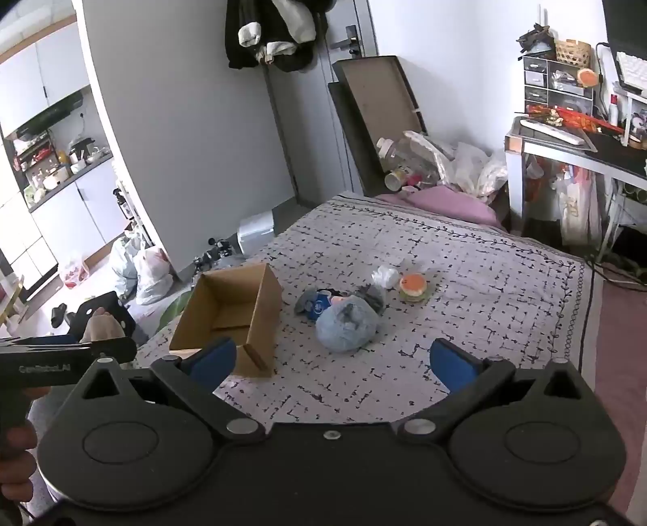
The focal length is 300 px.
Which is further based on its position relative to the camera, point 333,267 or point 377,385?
point 333,267

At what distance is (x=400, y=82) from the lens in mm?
1021

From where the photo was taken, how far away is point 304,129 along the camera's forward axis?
1.58 meters

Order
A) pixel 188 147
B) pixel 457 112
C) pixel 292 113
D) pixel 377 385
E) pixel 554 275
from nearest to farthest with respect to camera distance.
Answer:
pixel 377 385, pixel 554 275, pixel 457 112, pixel 188 147, pixel 292 113

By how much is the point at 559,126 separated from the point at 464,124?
0.48 meters

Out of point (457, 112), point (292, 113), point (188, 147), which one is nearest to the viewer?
point (457, 112)

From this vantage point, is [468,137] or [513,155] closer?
[513,155]

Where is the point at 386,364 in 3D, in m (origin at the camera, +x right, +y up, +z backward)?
(0.082, -0.148, -0.434)

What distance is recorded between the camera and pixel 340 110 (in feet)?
2.83

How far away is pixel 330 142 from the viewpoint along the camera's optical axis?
151.3 cm

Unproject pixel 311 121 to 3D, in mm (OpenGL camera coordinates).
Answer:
(-111, 782, -1503)

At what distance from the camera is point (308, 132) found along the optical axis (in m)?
1.56

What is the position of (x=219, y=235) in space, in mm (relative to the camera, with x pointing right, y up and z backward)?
(-647, 178, -1647)

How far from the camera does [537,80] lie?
1.921 ft

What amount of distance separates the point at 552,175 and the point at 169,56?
168.2 cm

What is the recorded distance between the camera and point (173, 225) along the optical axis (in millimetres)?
1419

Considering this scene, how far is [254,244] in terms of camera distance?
1556 mm

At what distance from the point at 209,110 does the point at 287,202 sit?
804 mm

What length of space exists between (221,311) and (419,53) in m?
1.11

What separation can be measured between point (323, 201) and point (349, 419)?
157.5 centimetres

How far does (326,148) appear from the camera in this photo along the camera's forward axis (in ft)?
5.10

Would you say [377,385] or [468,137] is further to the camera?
[468,137]

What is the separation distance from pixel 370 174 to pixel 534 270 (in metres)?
0.61
